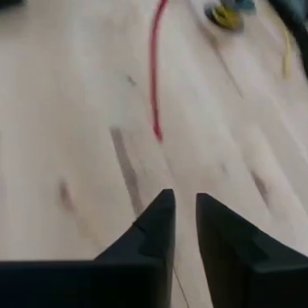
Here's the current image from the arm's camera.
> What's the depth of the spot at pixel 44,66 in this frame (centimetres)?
27.4 centimetres
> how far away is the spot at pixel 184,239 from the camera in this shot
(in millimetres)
228 millimetres
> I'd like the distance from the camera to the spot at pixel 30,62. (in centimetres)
27.1 centimetres
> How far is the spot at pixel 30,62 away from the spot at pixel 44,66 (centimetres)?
1.4 centimetres
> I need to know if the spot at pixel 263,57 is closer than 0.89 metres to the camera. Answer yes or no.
yes
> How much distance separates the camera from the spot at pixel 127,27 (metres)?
0.341 metres
